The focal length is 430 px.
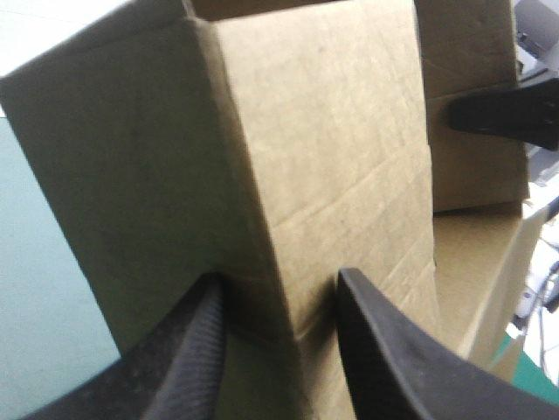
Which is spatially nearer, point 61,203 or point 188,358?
point 188,358

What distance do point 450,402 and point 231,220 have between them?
59mm

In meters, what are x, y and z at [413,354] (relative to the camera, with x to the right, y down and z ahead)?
(0.024, 0.029, 0.075)

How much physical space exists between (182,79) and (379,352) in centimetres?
6.7

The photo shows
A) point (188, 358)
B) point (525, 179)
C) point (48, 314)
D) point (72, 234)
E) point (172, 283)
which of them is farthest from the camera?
point (48, 314)

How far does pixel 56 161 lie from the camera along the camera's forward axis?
0.15 meters

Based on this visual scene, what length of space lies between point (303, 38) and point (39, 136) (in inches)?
3.78

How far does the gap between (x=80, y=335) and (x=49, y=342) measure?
2.8cm

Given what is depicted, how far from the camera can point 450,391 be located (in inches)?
2.50

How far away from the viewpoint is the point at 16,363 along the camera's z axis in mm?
384

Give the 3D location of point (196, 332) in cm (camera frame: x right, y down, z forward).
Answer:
(-1.6, 2.9, 8.7)

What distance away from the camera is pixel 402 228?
0.575 feet

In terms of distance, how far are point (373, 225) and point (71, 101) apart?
0.10 meters

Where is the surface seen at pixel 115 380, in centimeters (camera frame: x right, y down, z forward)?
(-2.6, 3.1, 7.0)

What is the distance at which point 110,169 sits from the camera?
0.417ft

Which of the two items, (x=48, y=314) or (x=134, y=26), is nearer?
(x=134, y=26)

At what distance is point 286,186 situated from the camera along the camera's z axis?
0.11m

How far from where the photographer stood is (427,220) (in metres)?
0.20

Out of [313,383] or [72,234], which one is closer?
[313,383]

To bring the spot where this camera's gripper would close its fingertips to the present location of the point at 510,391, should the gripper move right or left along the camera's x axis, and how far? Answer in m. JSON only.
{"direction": "right", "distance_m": 0.032}

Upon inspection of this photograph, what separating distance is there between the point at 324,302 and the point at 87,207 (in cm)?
8.5

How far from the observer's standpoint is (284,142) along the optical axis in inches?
4.18

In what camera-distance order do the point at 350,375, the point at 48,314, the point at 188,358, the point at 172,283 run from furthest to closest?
1. the point at 48,314
2. the point at 172,283
3. the point at 350,375
4. the point at 188,358

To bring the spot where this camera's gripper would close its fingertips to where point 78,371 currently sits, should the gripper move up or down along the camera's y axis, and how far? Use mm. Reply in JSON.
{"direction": "down", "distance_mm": 138}

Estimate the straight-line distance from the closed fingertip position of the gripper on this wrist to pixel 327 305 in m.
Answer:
0.01

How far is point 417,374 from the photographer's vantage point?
69 mm

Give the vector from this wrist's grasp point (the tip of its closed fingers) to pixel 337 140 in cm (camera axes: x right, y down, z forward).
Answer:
(1.7, -4.6, 0.9)
